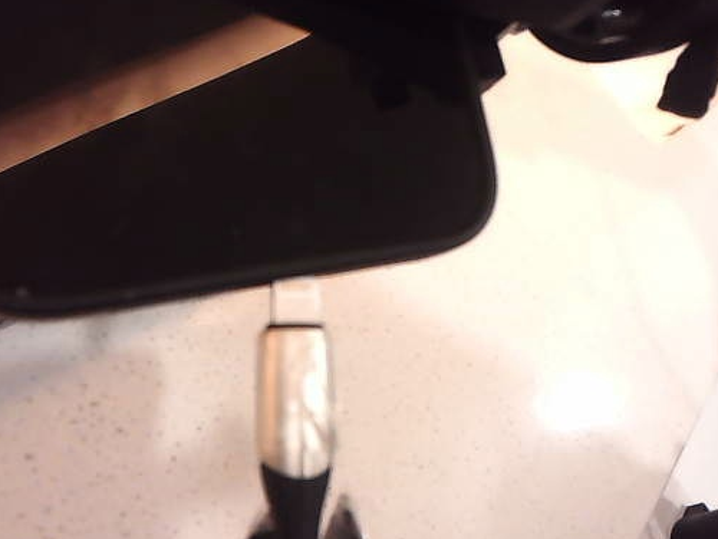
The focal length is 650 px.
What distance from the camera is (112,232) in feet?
0.252

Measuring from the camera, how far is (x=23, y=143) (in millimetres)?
76

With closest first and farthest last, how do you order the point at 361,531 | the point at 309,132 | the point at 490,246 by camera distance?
the point at 309,132
the point at 361,531
the point at 490,246

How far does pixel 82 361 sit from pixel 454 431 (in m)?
0.139

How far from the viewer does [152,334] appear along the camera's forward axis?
0.205m

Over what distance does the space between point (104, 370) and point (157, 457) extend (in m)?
0.030

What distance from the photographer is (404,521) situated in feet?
0.739

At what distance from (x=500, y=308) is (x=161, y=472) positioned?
0.177 m

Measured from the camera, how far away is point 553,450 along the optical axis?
0.284 metres

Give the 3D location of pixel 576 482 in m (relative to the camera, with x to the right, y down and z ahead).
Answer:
(0.094, 0.092, 0.282)

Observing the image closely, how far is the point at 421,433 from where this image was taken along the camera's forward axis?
24.7 cm

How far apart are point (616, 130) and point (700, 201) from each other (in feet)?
0.318

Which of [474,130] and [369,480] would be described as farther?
[369,480]

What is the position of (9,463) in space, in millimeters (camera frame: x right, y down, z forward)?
(-88, 49, 169)

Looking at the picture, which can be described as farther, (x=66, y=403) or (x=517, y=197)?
(x=517, y=197)

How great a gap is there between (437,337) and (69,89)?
213 mm

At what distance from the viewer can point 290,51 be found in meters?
0.094

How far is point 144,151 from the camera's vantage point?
0.081 m

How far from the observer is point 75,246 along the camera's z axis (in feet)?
0.245

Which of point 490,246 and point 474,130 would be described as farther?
point 490,246

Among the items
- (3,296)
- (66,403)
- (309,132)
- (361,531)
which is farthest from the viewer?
(361,531)

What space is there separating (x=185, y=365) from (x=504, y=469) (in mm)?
135

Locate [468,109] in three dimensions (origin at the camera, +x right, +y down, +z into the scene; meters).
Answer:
(0.017, -0.025, 0.102)
